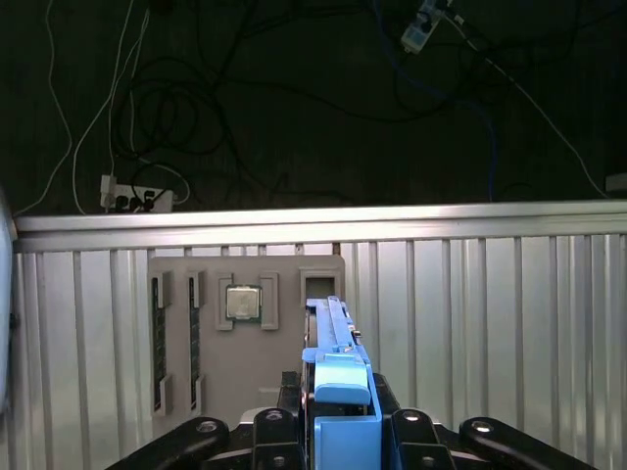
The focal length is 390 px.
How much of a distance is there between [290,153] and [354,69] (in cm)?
34.0

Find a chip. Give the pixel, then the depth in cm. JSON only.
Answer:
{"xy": [244, 302], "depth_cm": 39.8}

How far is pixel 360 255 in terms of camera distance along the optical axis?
0.420m

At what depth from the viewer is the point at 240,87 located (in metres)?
1.235

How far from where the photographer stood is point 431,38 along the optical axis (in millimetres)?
1240

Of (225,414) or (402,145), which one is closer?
(225,414)

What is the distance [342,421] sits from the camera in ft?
0.380

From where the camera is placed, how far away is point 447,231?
1.382 ft

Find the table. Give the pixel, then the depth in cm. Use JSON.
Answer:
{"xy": [489, 324], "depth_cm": 42.5}

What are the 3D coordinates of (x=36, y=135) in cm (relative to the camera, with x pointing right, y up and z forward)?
(-90.0, 34.0, 124.5)

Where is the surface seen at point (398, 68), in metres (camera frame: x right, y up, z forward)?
(0.273, 0.556, 1.243)

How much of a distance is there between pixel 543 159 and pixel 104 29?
149.4cm

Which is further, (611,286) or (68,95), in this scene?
(68,95)

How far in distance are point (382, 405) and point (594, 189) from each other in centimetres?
149.2

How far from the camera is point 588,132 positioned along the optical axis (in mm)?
1272

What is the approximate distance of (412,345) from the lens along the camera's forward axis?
0.424 metres

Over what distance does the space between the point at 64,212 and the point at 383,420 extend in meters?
1.404

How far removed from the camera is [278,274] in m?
0.409

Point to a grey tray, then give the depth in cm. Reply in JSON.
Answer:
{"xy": [254, 372], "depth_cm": 41.2}
